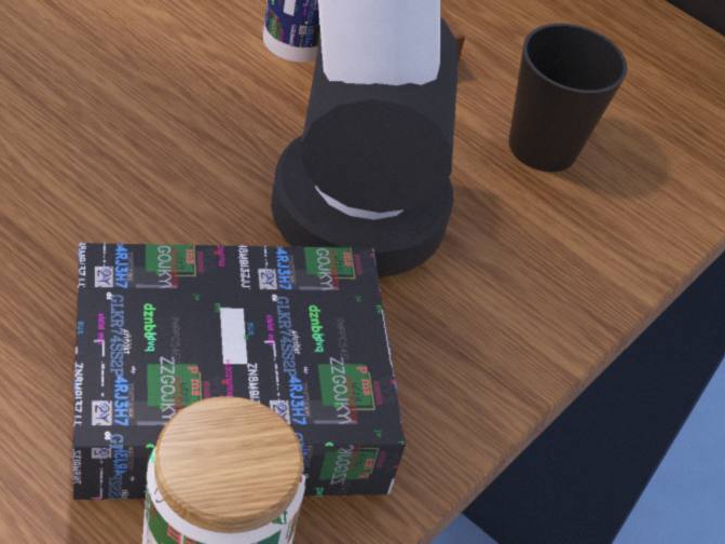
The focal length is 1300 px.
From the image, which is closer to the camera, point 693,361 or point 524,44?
point 524,44

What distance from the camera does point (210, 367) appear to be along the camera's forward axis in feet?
2.548

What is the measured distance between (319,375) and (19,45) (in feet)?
1.364

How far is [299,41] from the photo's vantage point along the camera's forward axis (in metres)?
1.047

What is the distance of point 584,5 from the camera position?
117.7cm

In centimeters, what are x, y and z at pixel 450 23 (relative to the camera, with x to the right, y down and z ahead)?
(7.1, -20.0, 105.1)

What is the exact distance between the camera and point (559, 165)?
1.018 metres

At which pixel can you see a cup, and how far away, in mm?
(558,109), 964 mm

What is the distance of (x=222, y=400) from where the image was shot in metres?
0.687

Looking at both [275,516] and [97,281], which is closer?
[275,516]

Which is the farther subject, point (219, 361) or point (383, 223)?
point (383, 223)

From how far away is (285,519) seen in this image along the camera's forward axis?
66.7 cm

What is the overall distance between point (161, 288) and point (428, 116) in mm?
199

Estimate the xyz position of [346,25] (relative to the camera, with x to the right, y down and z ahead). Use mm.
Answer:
(-10, -150, 792)

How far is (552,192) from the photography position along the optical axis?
1.008m

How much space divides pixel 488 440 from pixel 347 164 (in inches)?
7.91

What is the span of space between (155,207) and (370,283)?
0.610 ft

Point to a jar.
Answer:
(224, 476)

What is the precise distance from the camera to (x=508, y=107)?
3.501ft

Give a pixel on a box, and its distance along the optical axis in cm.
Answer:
(233,344), 79.1 cm
